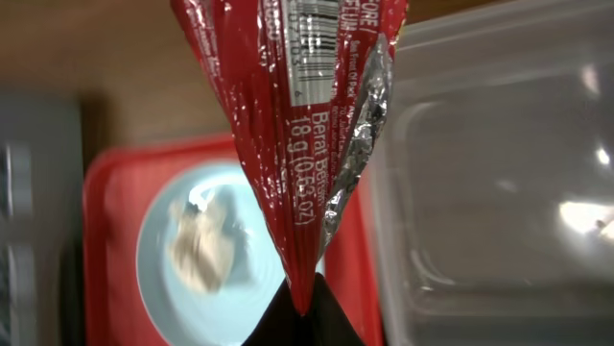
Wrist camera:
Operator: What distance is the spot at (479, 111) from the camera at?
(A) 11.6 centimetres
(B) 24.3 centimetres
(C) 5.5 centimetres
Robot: (B) 24.3 centimetres
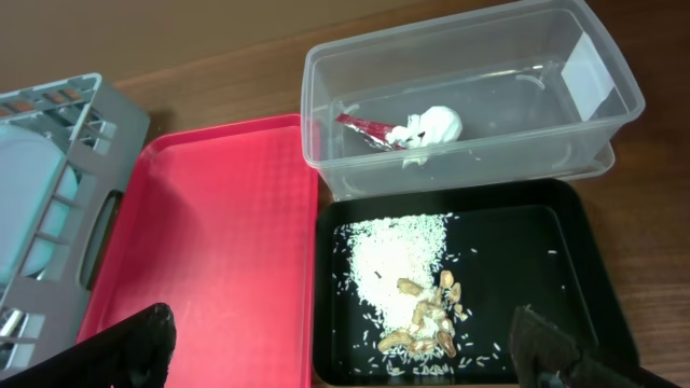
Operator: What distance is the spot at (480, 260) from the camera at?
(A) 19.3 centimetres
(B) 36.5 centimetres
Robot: (B) 36.5 centimetres
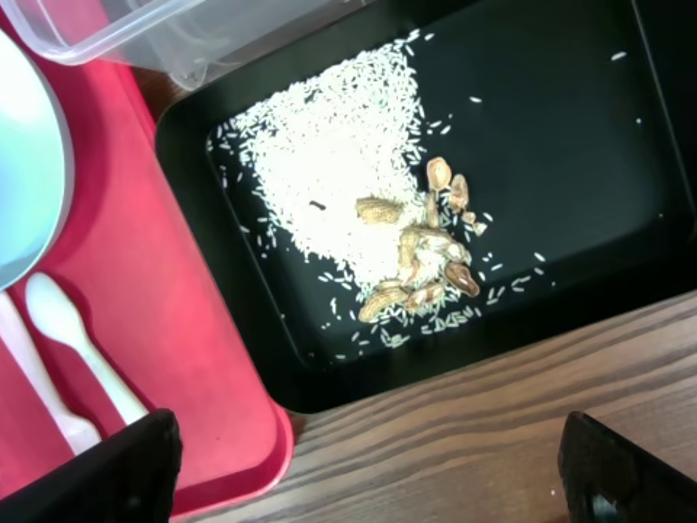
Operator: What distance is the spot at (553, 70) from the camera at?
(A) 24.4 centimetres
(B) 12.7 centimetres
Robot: (A) 24.4 centimetres
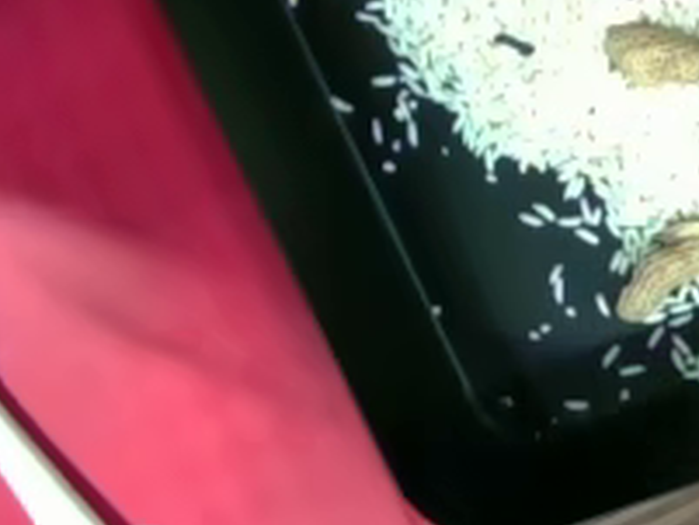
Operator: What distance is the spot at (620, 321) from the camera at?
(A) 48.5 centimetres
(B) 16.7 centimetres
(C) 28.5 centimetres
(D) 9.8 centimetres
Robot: (C) 28.5 centimetres
